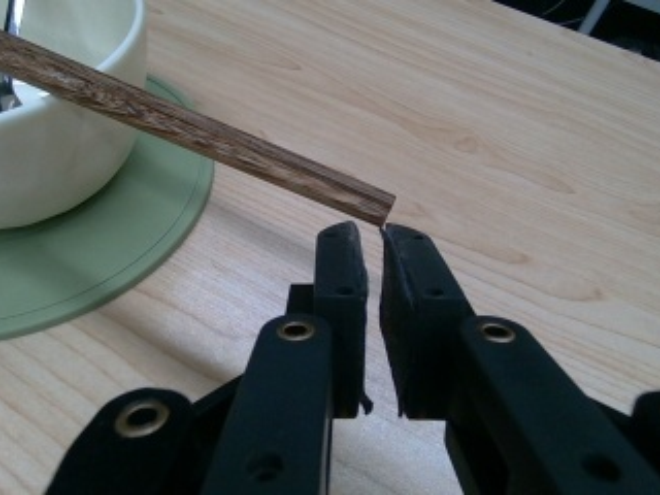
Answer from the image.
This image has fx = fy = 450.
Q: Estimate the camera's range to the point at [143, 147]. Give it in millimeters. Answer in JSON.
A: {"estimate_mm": 200}
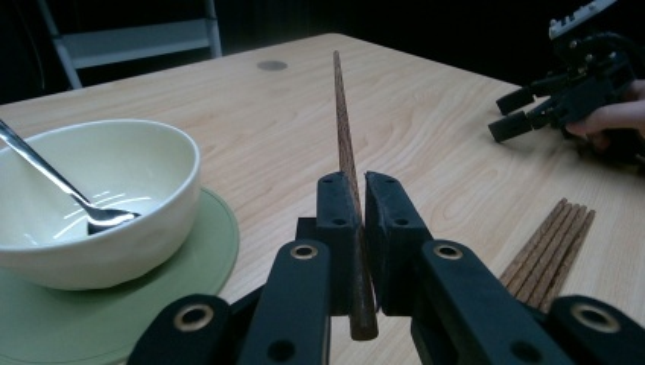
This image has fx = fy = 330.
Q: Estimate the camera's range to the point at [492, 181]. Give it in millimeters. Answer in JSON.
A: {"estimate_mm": 323}
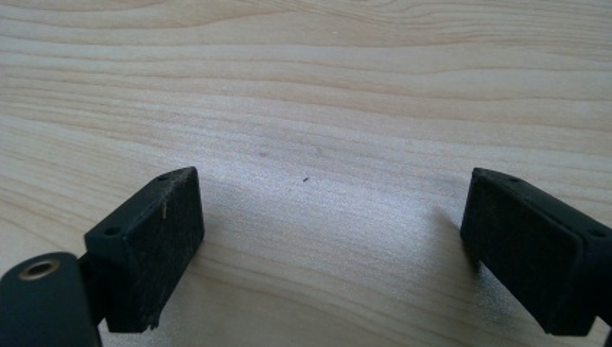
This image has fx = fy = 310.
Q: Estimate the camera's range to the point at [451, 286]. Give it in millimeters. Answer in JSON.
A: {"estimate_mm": 92}
